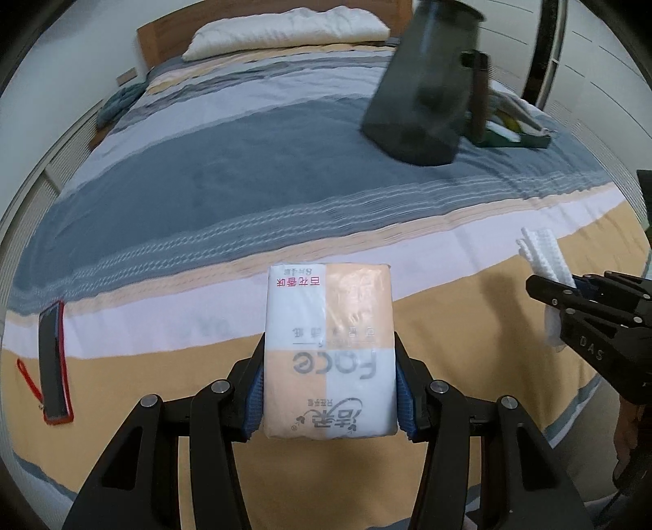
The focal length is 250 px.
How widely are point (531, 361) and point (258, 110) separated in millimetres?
524

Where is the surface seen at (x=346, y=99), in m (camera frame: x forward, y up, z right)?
(0.387, 0.329, 0.036)

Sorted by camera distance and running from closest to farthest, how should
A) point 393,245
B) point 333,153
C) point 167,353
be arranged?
1. point 167,353
2. point 393,245
3. point 333,153

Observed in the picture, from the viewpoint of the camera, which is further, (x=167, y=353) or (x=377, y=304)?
(x=167, y=353)

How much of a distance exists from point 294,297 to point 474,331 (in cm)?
15.2

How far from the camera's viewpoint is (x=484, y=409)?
6.7 cm

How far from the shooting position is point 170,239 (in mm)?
224

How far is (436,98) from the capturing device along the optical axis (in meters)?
0.207

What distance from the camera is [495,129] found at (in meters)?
0.285

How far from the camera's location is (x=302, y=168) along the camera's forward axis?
0.271m

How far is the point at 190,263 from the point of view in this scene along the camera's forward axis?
0.209 metres

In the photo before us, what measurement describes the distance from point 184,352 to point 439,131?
0.338m

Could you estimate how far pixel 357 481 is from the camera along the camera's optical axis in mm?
124

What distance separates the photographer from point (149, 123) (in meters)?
0.434

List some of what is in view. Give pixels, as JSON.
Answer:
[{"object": "white pillow", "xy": [286, 30]}, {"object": "red case", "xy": [55, 363]}]

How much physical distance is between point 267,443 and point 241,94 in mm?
626

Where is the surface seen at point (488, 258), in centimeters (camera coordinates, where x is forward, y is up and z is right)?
(20.6, 1.6, 15.4)

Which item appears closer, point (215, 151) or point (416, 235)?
point (416, 235)
